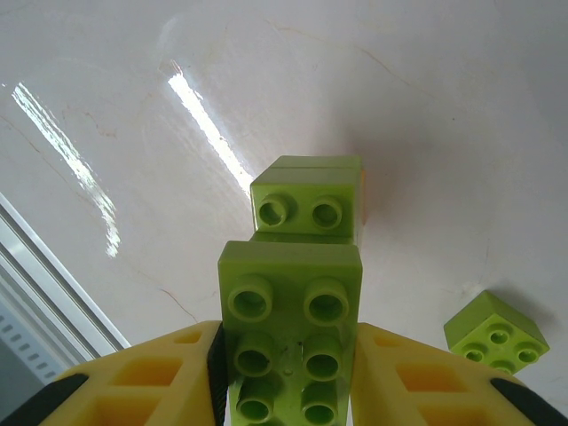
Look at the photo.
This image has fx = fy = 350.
The straight-line distance between the square green brick at 494,334 and the long green brick at 288,306 is 0.138 meters.
The camera sees the long green brick at 288,306 at a depth of 0.080 meters.
Comparing the square green brick at 494,334 with the half-built carrot at 306,208, the object at greater depth is the square green brick.
